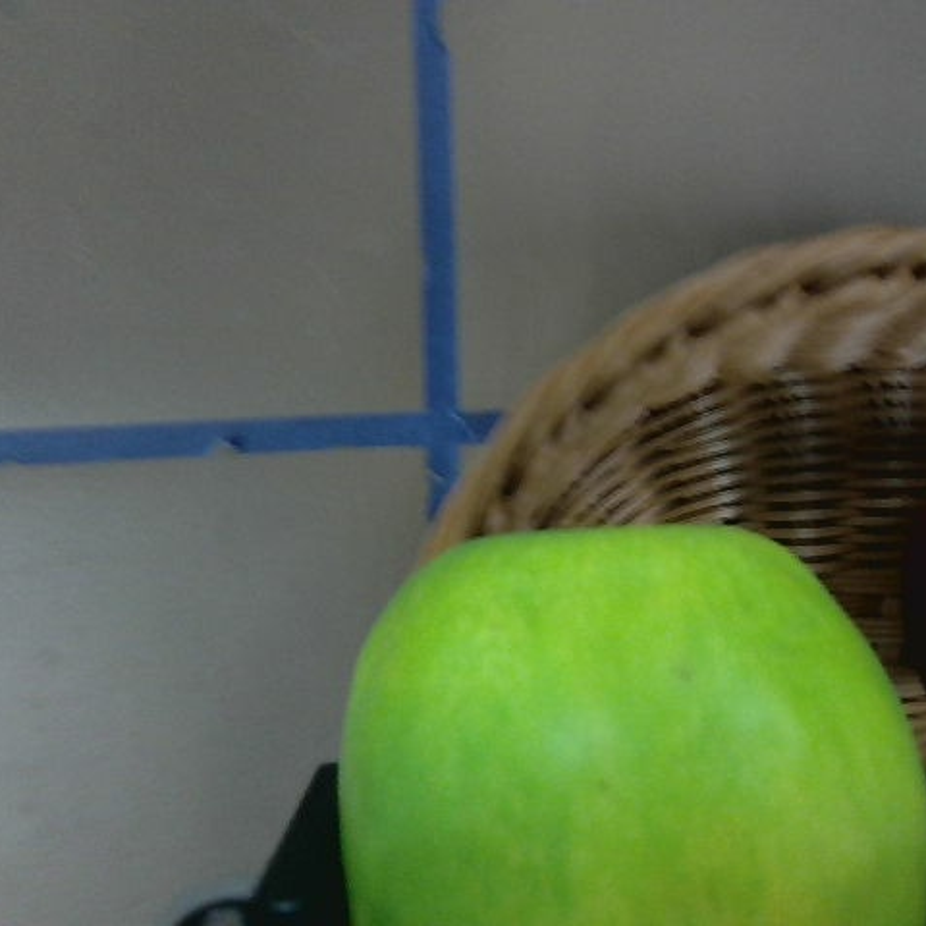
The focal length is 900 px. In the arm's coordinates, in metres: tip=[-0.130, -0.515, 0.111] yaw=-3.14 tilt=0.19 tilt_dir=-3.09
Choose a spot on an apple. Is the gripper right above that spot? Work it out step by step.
Apple: pixel (612, 724)
Where the gripper would land: (612, 786)
Error right in the picture ≈ -0.006 m
Error up in the picture ≈ 0.022 m
Picture right, in the arm's axes = (cos(yaw), sin(yaw)) = (cos(-3.14), sin(-3.14)) = (-1.000, -0.002)
Picture up, in the arm's axes = (-sin(yaw), cos(yaw)) = (0.002, -1.000)
Move = error right × picture right + error up × picture up = -0.006 × (-1.000, -0.002) + 0.022 × (0.002, -1.000) = (0.006, -0.022) m
Goal = tip + move = (-0.130, -0.515) + (0.006, -0.022) = (-0.124, -0.537) m
Distance to move = √(0.006² + (-0.022)²) = 0.023 m
Lined up (within 0.02 m)? 0.023 ≥ 0.02, so no
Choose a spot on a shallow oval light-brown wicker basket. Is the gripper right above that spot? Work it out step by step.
Shallow oval light-brown wicker basket: pixel (793, 394)
Where the gripper would land: (612, 786)
Error right in the picture ≈ 0.078 m
Error up in the picture ≈ 0.066 m
Picture right, in the arm's axes = (cos(yaw), sin(yaw)) = (cos(-3.14), sin(-3.14)) = (-1.000, -0.002)
Picture up, in the arm's axes = (-sin(yaw), cos(yaw)) = (0.002, -1.000)
Move = error right × picture right + error up × picture up = 0.078 × (-1.000, -0.002) + 0.066 × (0.002, -1.000) = (-0.078, -0.066) m
Goal = tip + move = (-0.130, -0.515) + (-0.078, -0.066) = (-0.208, -0.581) m
Distance to move = √((-0.078)² + (-0.066)²) = 0.102 m
Lined up (within 0.02 m)? 0.102 ≥ 0.02, so no
